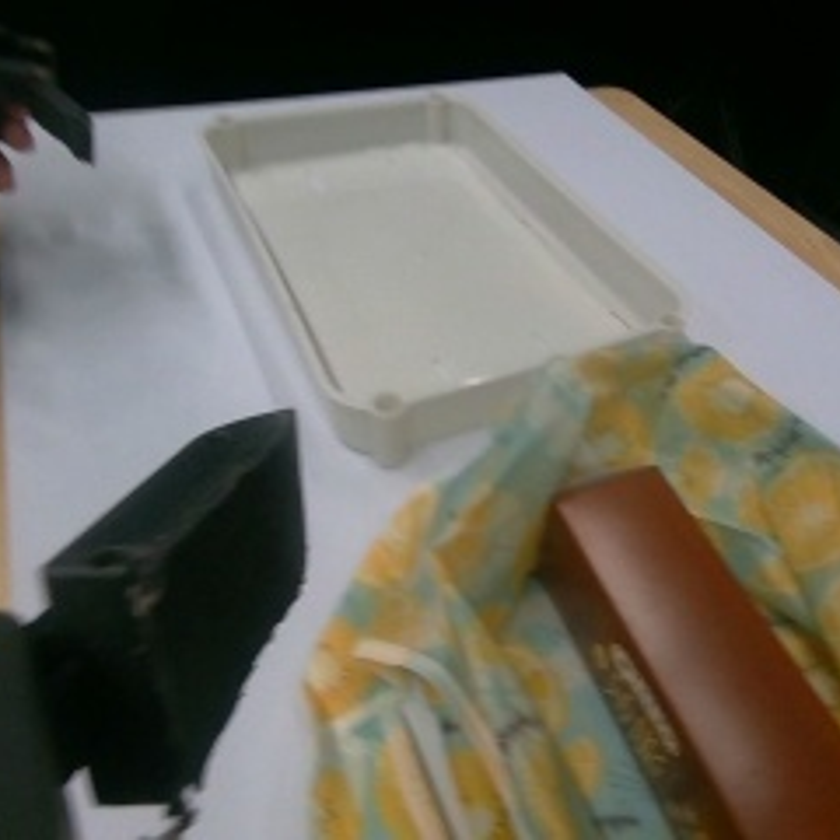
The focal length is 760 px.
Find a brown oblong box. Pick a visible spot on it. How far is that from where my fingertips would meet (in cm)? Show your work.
Where the fingertips would meet: pixel (586, 477), depth ~ 11.2 cm
Brown oblong box: pixel (757, 771), depth ~ 22.3 cm
Forward = object depth - fingertip depth = 22.3 - 11.2 = 11.1 cm
Right of the fingertips ~ 6.0 cm
Down from the fingertips ~ 9.5 cm
Distance = sqrt(forward**2 + right**2 + down**2) = sqrt(11.1**2 + 6.0**2 + 9.5**2) = 15.8 cm
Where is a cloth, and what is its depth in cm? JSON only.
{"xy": [519, 750], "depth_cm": 20.2}
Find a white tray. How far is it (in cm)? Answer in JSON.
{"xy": [449, 274], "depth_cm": 48.6}
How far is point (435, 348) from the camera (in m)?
0.433
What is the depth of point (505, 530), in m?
0.270
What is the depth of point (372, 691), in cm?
28.2
